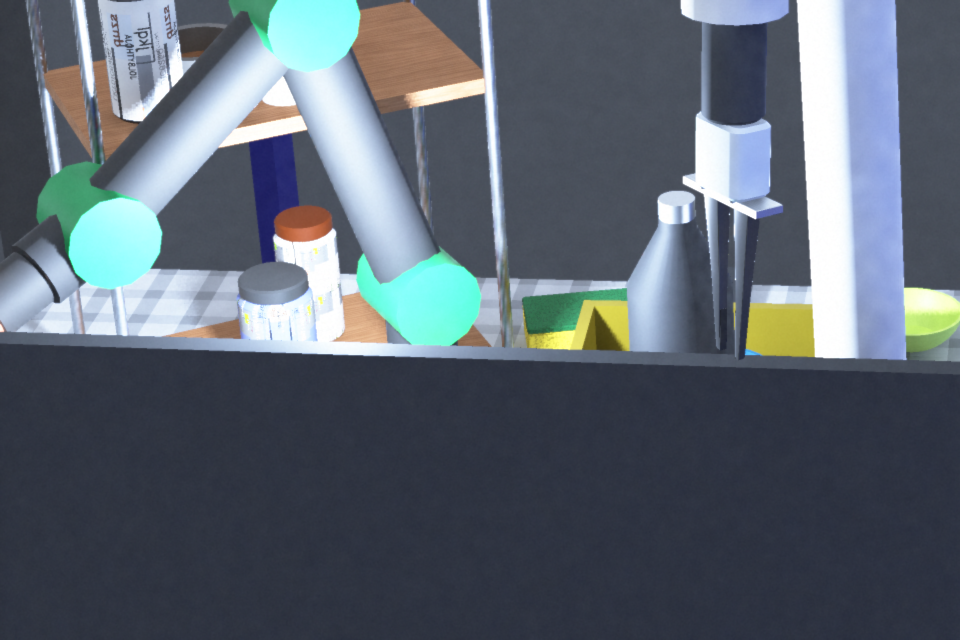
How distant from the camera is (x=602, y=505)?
7.318 feet

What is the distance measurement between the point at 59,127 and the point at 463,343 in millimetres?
3017

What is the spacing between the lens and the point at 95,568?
2.349m

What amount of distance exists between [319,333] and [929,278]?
7.367ft

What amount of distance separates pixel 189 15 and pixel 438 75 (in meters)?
3.627

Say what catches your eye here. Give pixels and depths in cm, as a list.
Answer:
- jar [318, 258]: 277.7 cm

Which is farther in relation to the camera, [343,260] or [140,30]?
[343,260]

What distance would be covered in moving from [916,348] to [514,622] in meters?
0.625

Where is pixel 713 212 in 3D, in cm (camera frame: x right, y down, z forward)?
(16.1, -7.4, 200.2)

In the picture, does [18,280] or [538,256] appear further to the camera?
[538,256]

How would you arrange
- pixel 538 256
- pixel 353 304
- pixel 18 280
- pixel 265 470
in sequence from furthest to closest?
pixel 538 256
pixel 353 304
pixel 18 280
pixel 265 470

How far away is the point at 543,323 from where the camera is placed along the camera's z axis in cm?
278.6

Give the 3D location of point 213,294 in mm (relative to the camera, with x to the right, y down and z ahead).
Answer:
(-273, -26, 2972)

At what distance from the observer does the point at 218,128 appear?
243.5 centimetres

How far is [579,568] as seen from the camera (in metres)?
2.261

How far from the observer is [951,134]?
17.653 feet

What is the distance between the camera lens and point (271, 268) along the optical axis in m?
2.721

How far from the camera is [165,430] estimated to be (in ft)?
7.463
